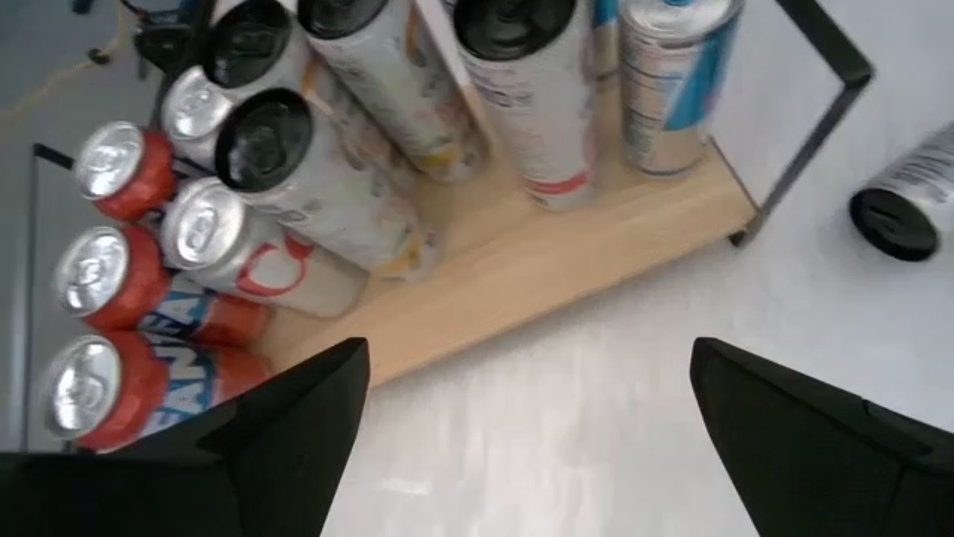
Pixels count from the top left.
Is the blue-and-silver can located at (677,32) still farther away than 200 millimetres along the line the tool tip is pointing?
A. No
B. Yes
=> A.
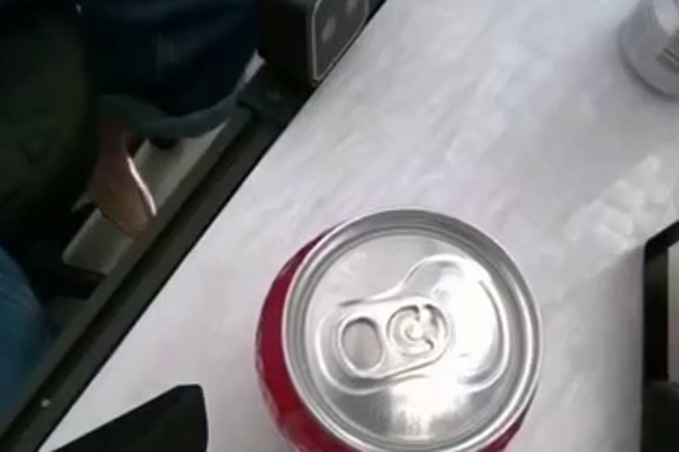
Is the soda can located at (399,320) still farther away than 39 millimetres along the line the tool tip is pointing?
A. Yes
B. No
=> B.
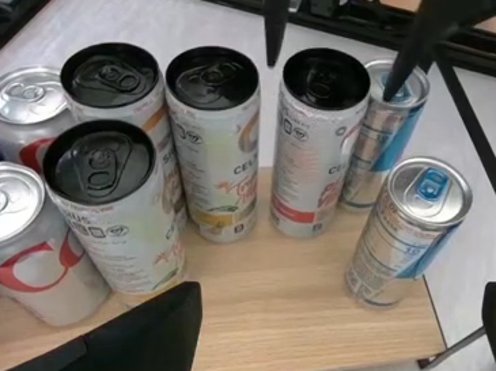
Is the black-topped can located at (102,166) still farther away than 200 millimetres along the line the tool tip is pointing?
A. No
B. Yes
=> A.
